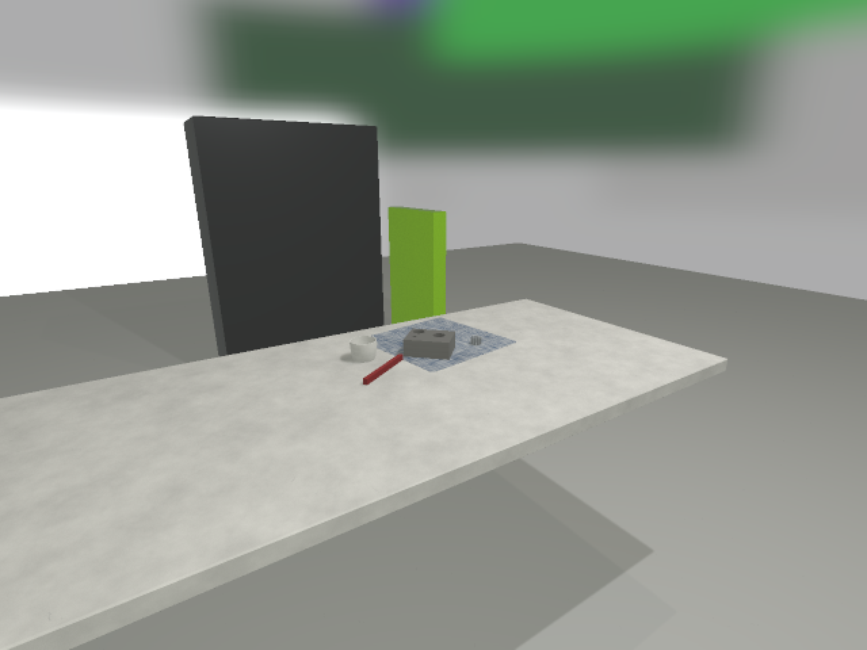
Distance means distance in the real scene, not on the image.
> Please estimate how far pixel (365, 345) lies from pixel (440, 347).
About 6.2 inches
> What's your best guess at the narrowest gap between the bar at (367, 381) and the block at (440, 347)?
About 0.7 inches
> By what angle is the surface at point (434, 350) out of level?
About 90 deg
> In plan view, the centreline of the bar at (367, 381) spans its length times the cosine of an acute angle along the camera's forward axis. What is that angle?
About 25 deg
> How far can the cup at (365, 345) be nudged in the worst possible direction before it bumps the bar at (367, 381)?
About 1.7 inches
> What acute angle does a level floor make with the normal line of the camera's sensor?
About 18 deg
